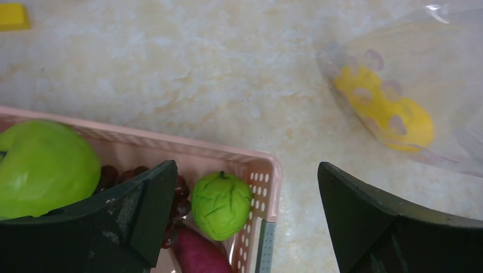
1. The small green fruit, left of the hand or right of it?
left
2. The gripper needs to line up with the pink basket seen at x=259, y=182; what side-to-side move does that take?
1.5cm right
3. Give me the fingertip distance to the sweet potato.
15.8cm
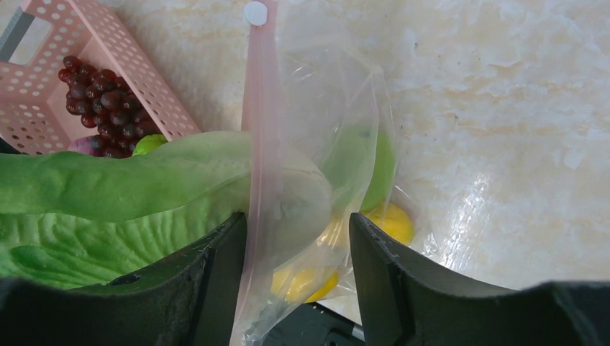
4. The bag seen at x=338, y=108, left of the hand or right of it?
right
